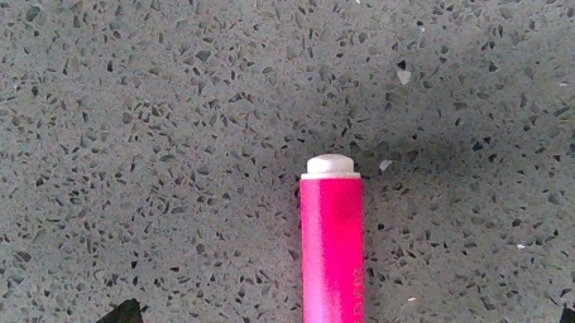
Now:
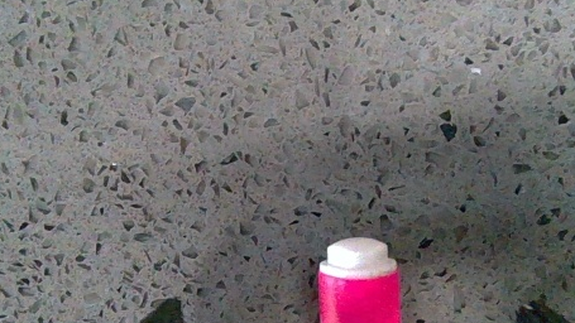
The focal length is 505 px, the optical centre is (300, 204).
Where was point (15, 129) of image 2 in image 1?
[72, 75]
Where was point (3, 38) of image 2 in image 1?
[65, 6]
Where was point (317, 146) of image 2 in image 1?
[303, 88]
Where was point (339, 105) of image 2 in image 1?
[320, 56]
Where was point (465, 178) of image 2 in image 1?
[416, 113]
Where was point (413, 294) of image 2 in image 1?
[376, 204]
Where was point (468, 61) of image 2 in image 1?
[419, 23]
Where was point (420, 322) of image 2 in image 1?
[380, 226]
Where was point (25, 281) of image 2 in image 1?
[75, 193]
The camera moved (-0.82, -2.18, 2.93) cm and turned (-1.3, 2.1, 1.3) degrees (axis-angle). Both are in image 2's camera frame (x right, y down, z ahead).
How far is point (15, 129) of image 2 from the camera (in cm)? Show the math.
In image 1: (72, 75)
Lens distortion: small
Without the rotation = (72, 75) rotated by (1.3, -2.1, -1.3) degrees = (45, 66)
Disparity in y = 66 - 129 = -63 px
Pixels from centre = 66 - 204 = -138 px
Depth = (focal length * move down - pixels from centre * move ahead) / disparity = (505 * (-2.18) - (-138) * 2.93) / (-63) = (-1100.9 - (-404.34)) / (-63) = -696.56 / (-63) = 11.1 cm
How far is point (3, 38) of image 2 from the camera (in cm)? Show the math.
In image 1: (65, 6)
Lens distortion: small
Without the rotation = (65, 6) rotated by (1.3, -2.1, -1.3) degrees = (35, -5)
Disparity in y = -5 - 38 = -43 px
Pixels from centre = -5 - 204 = -209 px
Depth = (focal length * move down - pixels from centre * move ahead) / disparity = (505 * (-2.18) - (-209) * 2.93) / (-43) = (-1100.9 - (-612.37)) / (-43) = -488.53 / (-43) = 11.4 cm
